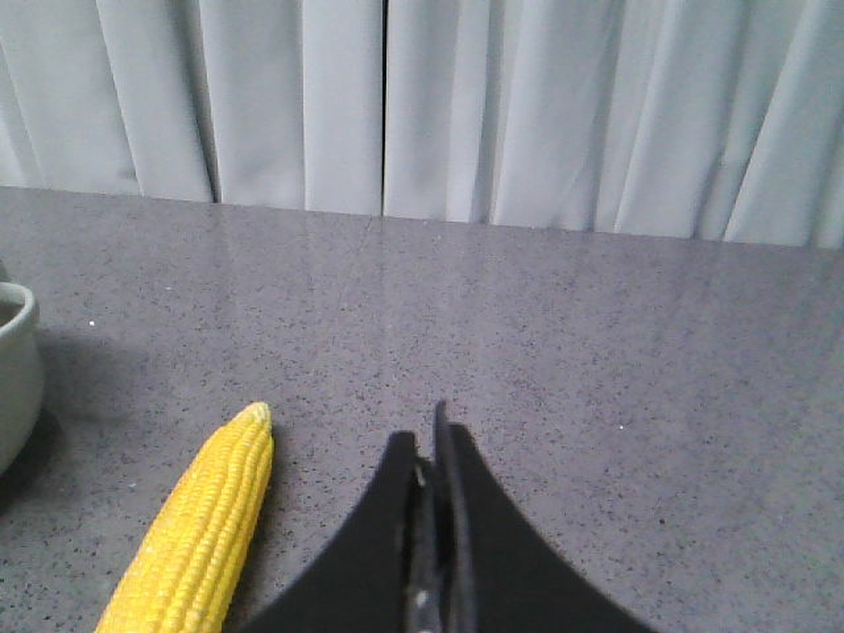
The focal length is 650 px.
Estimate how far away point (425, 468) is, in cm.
10.0
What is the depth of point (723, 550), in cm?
37.4
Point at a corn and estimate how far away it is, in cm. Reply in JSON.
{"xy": [177, 586], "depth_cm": 29.0}
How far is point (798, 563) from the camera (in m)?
0.368
